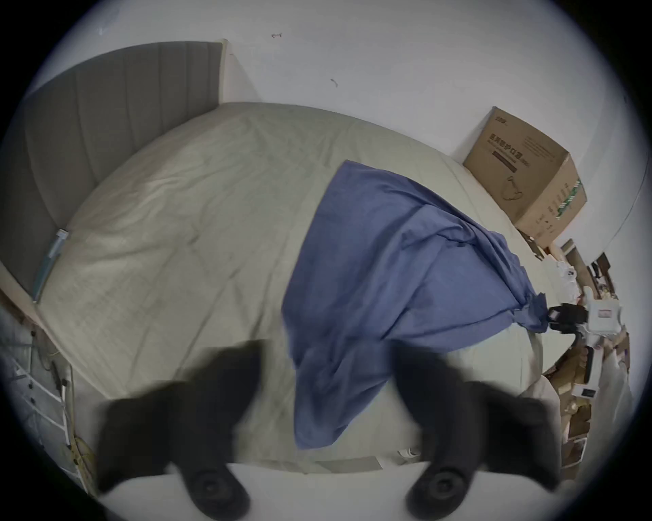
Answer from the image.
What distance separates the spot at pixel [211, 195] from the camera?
approx. 256 mm

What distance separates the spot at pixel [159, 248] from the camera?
approx. 184 mm

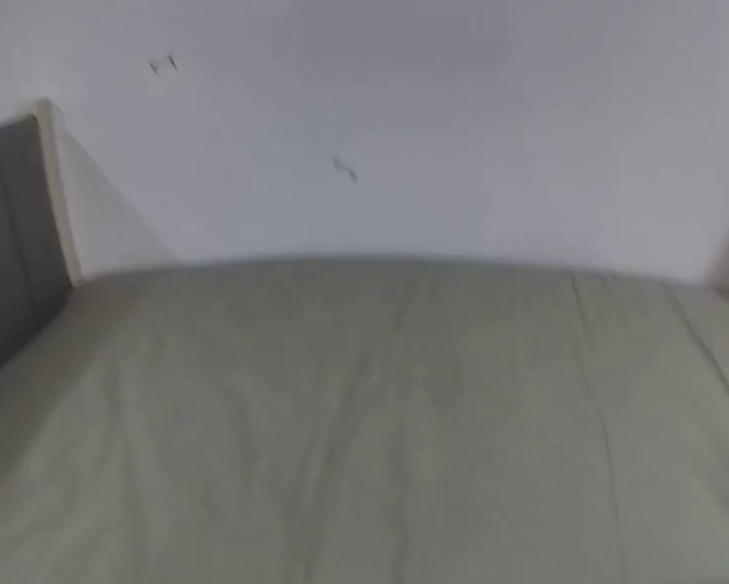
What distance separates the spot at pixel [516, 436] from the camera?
approx. 466 mm

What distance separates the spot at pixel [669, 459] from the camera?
approx. 424 mm

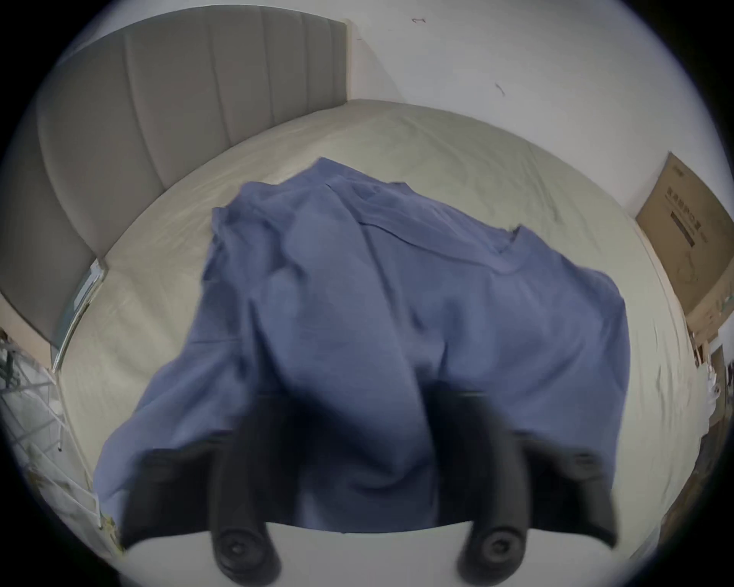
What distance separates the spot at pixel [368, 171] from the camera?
approx. 214 mm

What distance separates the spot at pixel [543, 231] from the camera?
approx. 181 mm

